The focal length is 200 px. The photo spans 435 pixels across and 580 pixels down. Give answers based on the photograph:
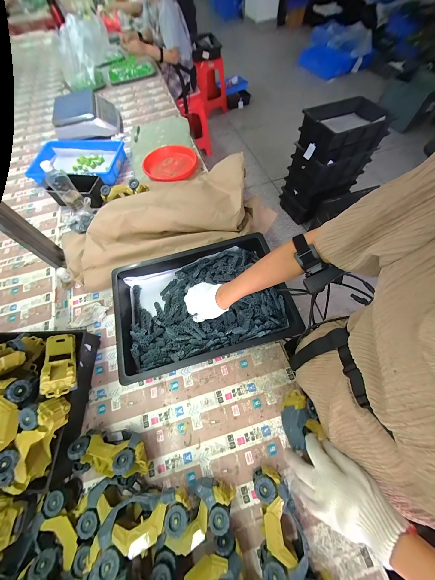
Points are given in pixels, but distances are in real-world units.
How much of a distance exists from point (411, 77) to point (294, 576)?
2597mm

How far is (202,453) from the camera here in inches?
17.95

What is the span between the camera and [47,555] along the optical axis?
0.37 m

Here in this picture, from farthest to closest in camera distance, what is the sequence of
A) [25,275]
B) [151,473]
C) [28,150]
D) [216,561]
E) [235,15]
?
[235,15] > [28,150] > [25,275] > [151,473] > [216,561]

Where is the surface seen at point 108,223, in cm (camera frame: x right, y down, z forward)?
(-34.4, -21.1, 63.5)

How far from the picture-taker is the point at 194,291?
0.51 meters

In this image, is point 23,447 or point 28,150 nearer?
point 23,447

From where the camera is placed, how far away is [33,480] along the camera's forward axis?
38.7cm

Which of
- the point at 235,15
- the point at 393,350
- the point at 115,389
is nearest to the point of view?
the point at 393,350

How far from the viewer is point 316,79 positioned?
1505 millimetres

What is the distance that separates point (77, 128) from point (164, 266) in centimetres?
82.8

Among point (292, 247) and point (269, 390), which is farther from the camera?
point (269, 390)

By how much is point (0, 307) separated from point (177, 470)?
2.267 feet

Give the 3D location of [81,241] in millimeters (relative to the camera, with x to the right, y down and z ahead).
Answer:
(-429, -154, 635)

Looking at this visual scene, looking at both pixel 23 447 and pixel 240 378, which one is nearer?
pixel 23 447

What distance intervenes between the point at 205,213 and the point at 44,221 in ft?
2.07

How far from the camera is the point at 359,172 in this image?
3.928 ft

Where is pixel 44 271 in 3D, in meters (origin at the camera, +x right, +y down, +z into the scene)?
(-0.566, -0.062, 0.658)

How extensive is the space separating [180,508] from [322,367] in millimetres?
352

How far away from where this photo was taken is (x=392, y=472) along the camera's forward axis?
0.909 ft

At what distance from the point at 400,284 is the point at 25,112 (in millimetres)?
1770

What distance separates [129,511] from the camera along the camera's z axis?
0.38 m

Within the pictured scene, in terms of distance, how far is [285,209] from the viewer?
1.51m
